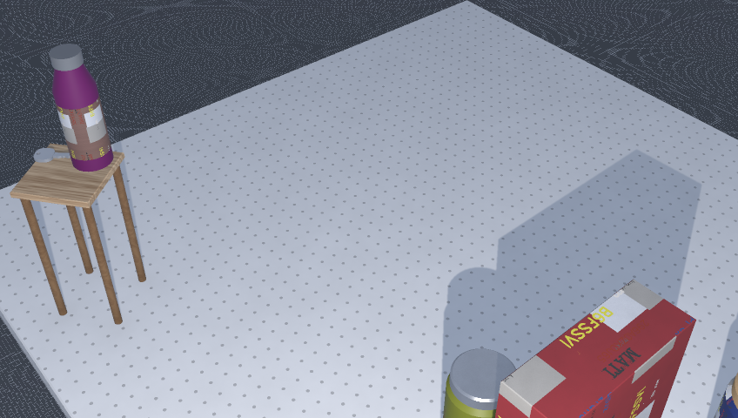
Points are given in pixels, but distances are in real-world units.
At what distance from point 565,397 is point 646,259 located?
479 millimetres

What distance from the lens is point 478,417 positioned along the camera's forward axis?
75.0 cm

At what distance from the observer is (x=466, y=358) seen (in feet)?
2.54

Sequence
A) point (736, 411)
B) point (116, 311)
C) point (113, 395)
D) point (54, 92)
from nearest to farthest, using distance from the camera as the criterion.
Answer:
point (736, 411)
point (54, 92)
point (113, 395)
point (116, 311)

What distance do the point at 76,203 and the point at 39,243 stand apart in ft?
0.31

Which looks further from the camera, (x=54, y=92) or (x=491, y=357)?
(x=54, y=92)

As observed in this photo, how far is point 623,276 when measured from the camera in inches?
41.71

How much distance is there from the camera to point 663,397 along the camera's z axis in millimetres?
771

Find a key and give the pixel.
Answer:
(49, 155)

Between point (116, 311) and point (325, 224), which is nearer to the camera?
point (116, 311)

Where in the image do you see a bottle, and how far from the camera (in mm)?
[79,110], 863 mm

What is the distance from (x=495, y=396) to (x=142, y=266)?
0.49 m

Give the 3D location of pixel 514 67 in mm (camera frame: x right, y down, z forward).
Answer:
(242, -235, 1433)

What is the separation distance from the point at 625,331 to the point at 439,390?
0.28 meters

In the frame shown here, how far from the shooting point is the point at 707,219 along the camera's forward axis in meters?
1.14

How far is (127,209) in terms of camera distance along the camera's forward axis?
0.98 m

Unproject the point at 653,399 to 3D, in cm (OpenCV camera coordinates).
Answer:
(24.7, 16.5, 75.0)

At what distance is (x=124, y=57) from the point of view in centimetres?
321.4

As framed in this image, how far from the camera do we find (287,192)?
3.879ft
